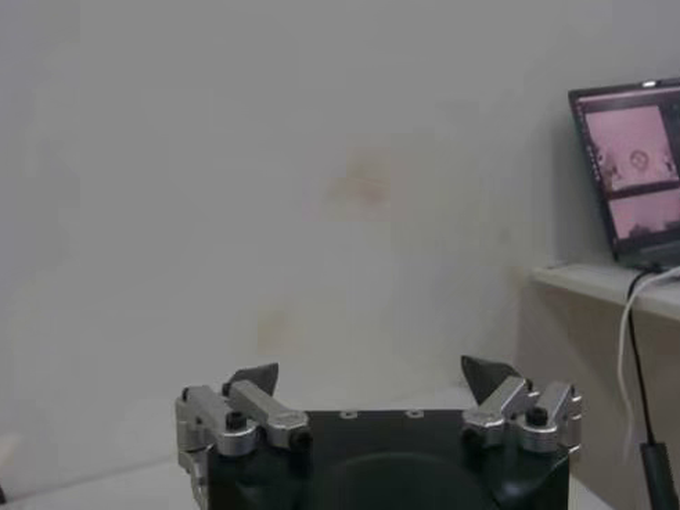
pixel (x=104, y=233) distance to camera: 57.9 cm
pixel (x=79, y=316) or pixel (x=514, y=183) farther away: pixel (x=514, y=183)
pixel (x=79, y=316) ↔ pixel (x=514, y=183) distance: 64.8 cm
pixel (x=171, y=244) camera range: 60.1 cm
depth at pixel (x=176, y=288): 60.8 cm
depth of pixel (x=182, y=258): 60.6 cm
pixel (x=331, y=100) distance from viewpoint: 63.3 cm
